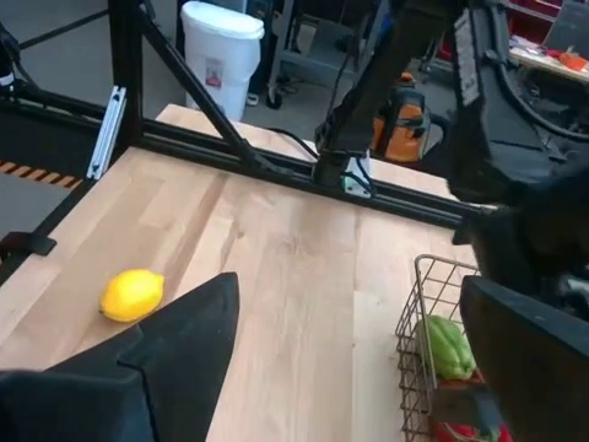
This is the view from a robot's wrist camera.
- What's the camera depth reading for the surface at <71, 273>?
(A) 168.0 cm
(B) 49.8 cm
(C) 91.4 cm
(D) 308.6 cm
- (B) 49.8 cm
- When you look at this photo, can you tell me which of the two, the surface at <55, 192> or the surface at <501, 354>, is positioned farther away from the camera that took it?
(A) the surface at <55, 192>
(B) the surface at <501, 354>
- (A) the surface at <55, 192>
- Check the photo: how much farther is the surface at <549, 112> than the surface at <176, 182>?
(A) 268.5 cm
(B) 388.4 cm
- (A) 268.5 cm
